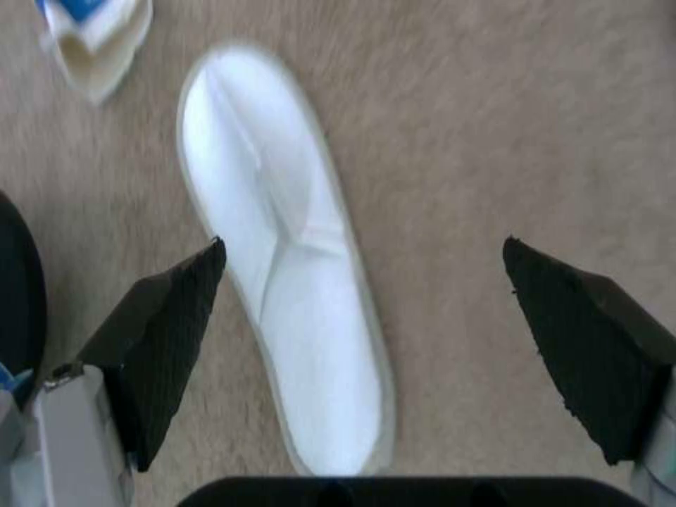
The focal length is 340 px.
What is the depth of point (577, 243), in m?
0.212
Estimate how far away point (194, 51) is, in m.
0.285
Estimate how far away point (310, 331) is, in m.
0.222
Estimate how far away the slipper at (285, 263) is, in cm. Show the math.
Actual span ≈ 9.2 cm
Opposite edges: (234, 283), (354, 237)
Span in pixels = √((354 − 234)² + (283 − 237)²) = 129 px
Depth = focal length × actual span / span in pixels = 340 × 9.2 / 129 = 24.2 cm
